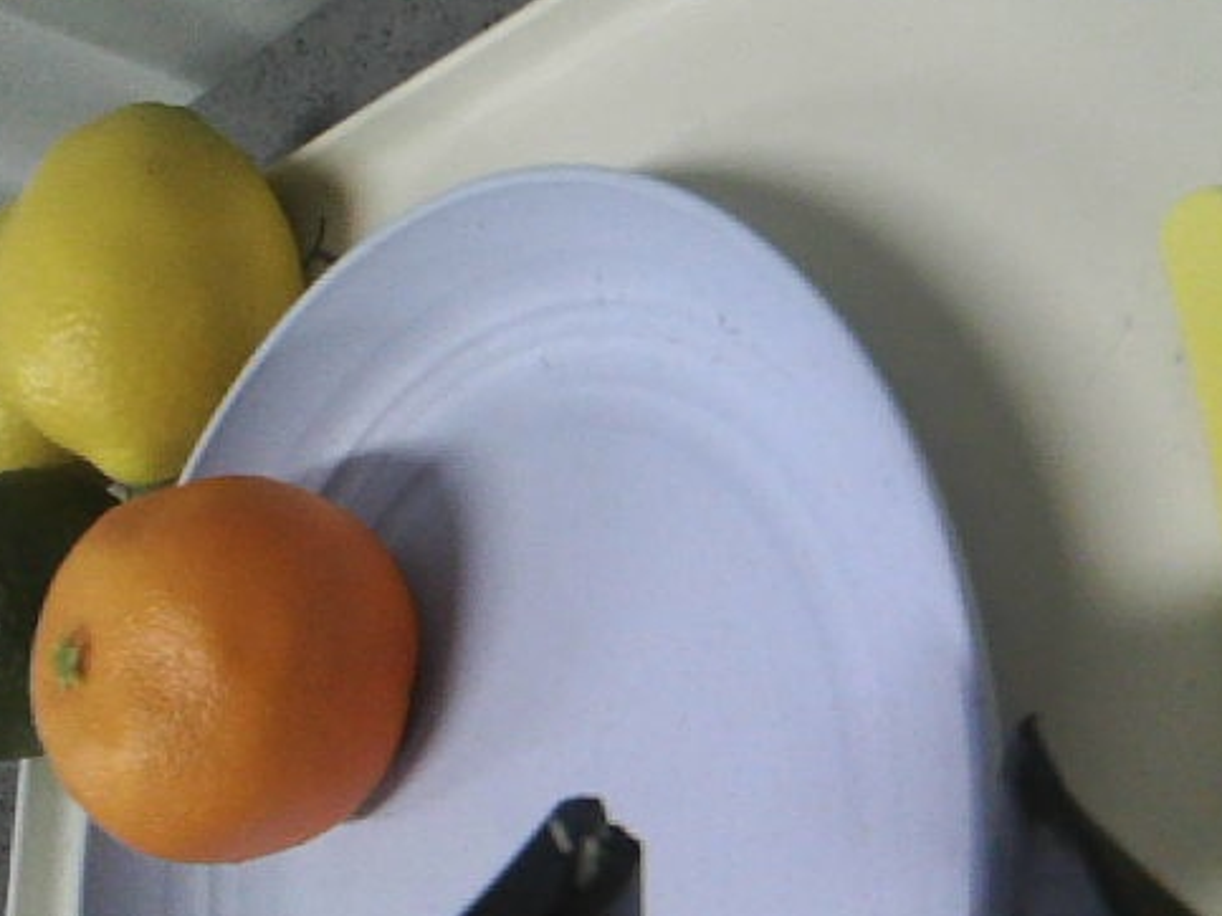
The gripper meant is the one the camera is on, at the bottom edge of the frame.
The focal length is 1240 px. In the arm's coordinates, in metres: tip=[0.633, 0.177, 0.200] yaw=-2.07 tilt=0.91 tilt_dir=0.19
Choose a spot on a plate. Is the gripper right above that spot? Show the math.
Plate: pixel (636, 469)
Spot straight below the gripper: (1118, 890)
Offset right in the picture ~ -0.087 m
Offset up in the picture ~ 0.079 m
Picture right, in the arm's axes = (cos(yaw), sin(yaw)) = (cos(-2.07), sin(-2.07)) = (-0.479, -0.878)
Picture up, in the arm's axes = (-sin(yaw), cos(yaw)) = (0.878, -0.479)
Move = offset right * picture right + offset up * picture up = -0.087 * (-0.479, -0.878) + 0.079 * (0.878, -0.479) = (0.111, 0.039) m
New position = tip + move = (0.633, 0.177) + (0.111, 0.039) = (0.744, 0.216) m
Length of the move = sqrt(0.111**2 + 0.039**2) = 0.118 m
Lined up (within 0.02 m)? 0.118 >= 0.02, so no
